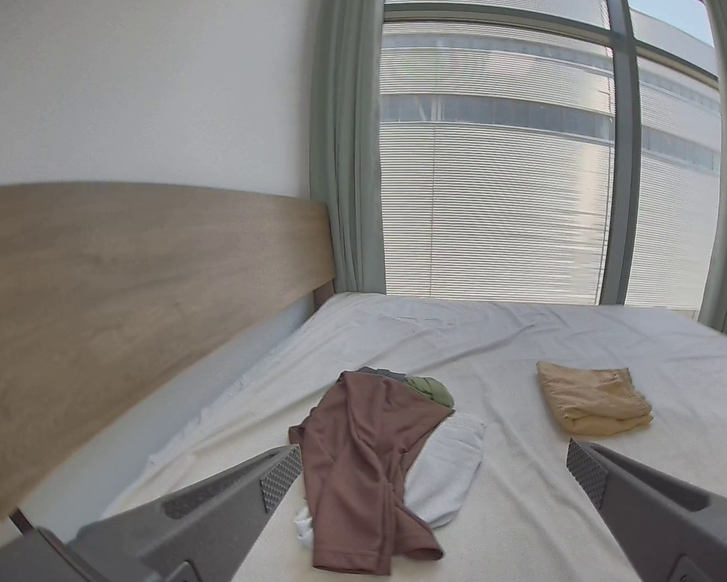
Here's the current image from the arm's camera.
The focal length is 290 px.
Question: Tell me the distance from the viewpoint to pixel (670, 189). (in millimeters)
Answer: 994 millimeters.

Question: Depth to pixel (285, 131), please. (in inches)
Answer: 45 inches.

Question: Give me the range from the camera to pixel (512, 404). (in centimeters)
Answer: 56 centimeters.

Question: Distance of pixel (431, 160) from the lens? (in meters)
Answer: 1.40 meters.

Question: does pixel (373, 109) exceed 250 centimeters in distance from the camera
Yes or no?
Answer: No.

